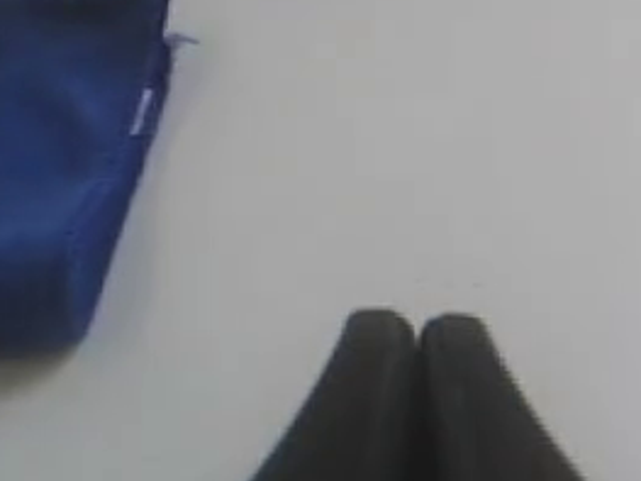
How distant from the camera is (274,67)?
439 millimetres

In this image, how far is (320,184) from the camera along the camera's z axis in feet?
1.272

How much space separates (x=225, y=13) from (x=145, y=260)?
141mm

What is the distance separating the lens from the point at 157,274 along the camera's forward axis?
358 millimetres

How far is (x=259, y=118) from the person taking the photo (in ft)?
1.359

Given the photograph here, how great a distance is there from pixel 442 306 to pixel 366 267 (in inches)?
1.07

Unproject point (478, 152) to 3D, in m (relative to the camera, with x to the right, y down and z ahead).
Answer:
(0.053, -0.029, 0.398)

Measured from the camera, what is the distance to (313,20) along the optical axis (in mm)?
464

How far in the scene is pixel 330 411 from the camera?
97 millimetres

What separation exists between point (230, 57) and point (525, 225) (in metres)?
0.137

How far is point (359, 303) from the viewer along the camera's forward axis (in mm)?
347

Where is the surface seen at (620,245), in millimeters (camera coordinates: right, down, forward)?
(91, 2, 363)

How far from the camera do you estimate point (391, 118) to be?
41.3cm

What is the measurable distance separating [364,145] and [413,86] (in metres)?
0.039

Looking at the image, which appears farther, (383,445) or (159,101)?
(159,101)

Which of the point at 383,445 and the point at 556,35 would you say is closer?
the point at 383,445

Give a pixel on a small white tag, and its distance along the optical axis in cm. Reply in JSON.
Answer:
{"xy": [142, 115], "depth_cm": 40.2}
